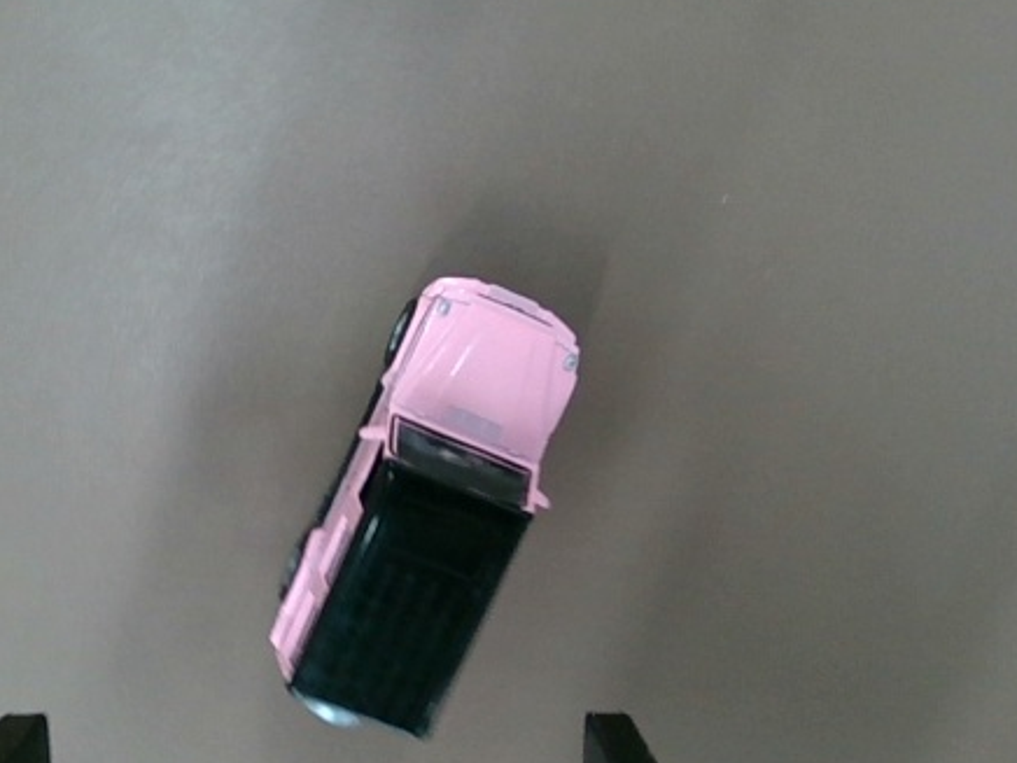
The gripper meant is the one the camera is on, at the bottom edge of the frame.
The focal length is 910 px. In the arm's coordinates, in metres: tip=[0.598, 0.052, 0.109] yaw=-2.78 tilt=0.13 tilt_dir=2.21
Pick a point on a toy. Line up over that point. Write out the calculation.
Toy: at (397, 568)
Where the gripper would land: (325, 577)
Offset right in the picture ≈ 0.018 m
Offset up in the picture ≈ 0.005 m
Picture right, in the arm's axes = (cos(yaw), sin(yaw)) = (cos(-2.78), sin(-2.78)) = (-0.935, -0.354)
Picture up, in the arm's axes = (-sin(yaw), cos(yaw)) = (0.354, -0.935)
Move = offset right * picture right + offset up * picture up = 0.018 * (-0.935, -0.354) + 0.005 * (0.354, -0.935) = (-0.015, -0.011) m
New position = tip + move = (0.598, 0.052) + (-0.015, -0.011) = (0.583, 0.041) m
Length of the move = sqrt((-0.015)^2 + (-0.011)^2) = 0.019 m
Lined up before the move (within 0.02 m)? 0.019 < 0.02, so yes
